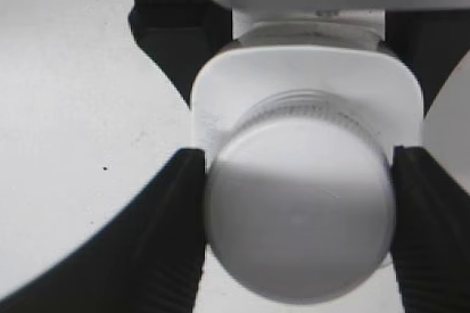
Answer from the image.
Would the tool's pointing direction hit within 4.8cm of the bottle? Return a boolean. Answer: true
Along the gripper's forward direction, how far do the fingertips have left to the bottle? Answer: 1.6cm from the fingertips.
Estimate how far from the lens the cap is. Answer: Around 10.3cm.
